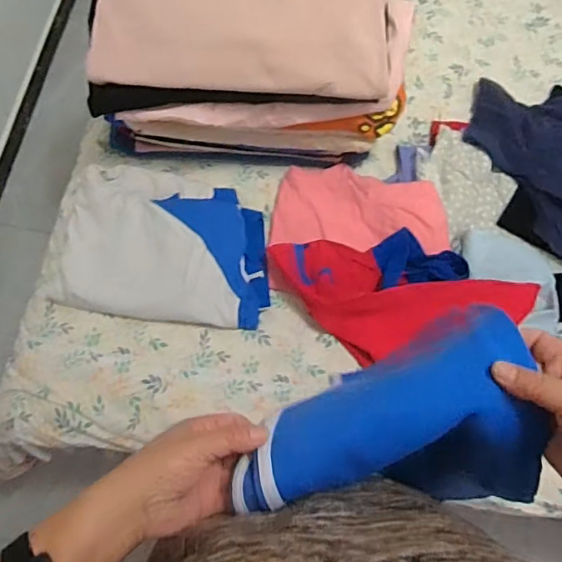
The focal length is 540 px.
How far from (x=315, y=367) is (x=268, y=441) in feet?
1.892

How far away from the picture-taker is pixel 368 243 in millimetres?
1029

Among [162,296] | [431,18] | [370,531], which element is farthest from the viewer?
[431,18]

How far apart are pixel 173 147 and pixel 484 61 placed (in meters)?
0.733

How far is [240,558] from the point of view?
295mm

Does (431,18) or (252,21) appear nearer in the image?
(252,21)

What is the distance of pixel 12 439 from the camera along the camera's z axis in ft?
3.163

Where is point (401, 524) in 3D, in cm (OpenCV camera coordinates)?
(7.3, 14.8, 33.8)

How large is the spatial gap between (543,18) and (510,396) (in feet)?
3.964

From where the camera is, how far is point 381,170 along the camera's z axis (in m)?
1.113

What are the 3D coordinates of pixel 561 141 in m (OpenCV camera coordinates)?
(0.565, -0.284, 1.079)

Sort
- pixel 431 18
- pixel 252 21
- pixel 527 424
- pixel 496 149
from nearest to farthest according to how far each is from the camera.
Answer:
pixel 527 424
pixel 252 21
pixel 496 149
pixel 431 18

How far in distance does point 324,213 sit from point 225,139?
0.785 feet

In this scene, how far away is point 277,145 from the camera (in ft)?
3.323

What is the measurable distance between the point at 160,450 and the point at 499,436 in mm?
253

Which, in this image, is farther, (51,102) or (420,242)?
(51,102)

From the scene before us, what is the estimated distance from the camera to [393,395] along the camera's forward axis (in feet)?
1.443

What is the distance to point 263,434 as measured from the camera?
43.0 centimetres

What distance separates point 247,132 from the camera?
38.99 inches

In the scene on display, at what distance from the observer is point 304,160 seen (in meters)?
1.082

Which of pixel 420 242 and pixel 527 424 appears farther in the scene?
pixel 420 242

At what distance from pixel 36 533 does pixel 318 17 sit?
76.5cm

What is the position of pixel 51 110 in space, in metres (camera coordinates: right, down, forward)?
(-0.770, -0.574, 1.753)
